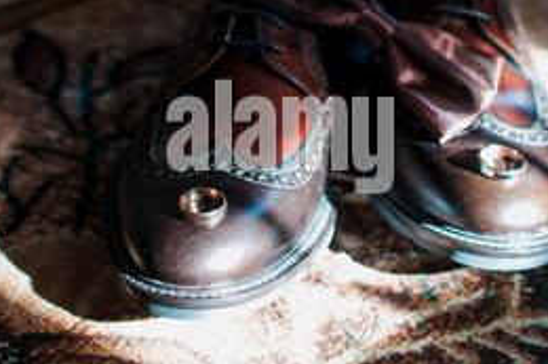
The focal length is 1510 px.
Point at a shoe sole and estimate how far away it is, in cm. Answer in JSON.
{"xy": [220, 293], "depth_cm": 66.7}
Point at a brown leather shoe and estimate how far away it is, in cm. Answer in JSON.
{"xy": [226, 192], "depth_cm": 68.3}
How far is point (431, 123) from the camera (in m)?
0.72
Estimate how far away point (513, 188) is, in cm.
70.3
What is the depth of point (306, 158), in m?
0.71
